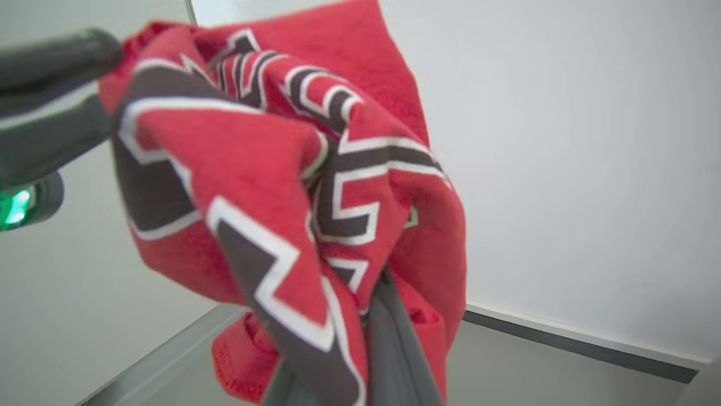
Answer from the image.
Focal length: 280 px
Question: In this picture, how far from the camera is point (x=512, y=198)?
Answer: about 562 millimeters

Question: Compute the norm of the vector from point (x=631, y=33) to point (x=512, y=198).
Answer: about 305 millimeters

Question: How far does point (x=648, y=138) lie from the point of view of this shot?
Answer: about 403 millimeters

Question: Estimate the camera's range to point (x=502, y=238).
Answer: about 611 millimeters

Question: Tell me how far into the scene point (x=560, y=160) sits, measured from the camera.
Answer: about 486 millimeters

